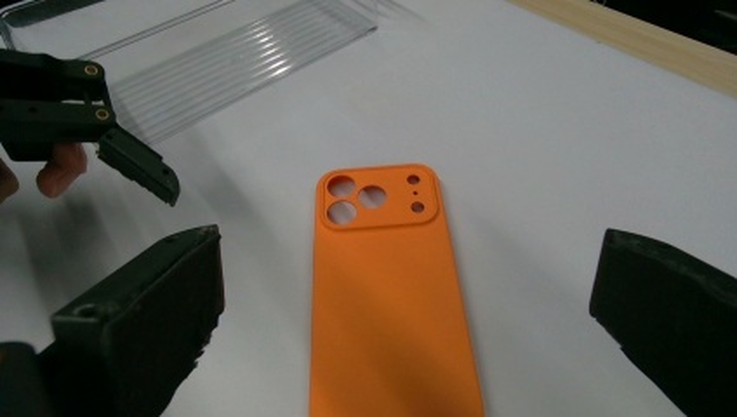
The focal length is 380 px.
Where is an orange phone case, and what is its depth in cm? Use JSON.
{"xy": [391, 369], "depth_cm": 16.9}
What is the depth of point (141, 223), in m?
0.242
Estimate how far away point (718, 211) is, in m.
0.214
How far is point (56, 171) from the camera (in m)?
0.175
